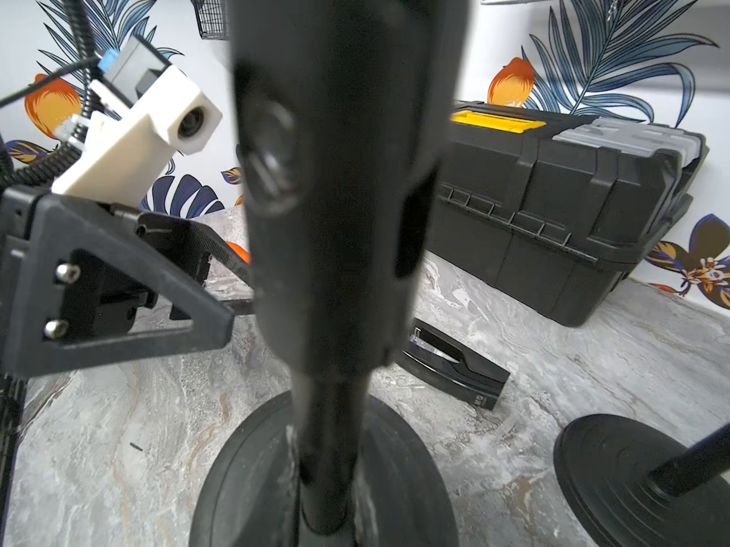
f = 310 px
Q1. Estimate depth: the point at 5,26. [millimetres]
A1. 375

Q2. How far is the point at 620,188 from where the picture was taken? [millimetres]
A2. 312

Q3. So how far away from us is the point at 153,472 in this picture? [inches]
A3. 9.6

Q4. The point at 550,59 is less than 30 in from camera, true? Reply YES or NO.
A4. YES

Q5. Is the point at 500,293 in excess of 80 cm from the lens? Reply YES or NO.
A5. NO

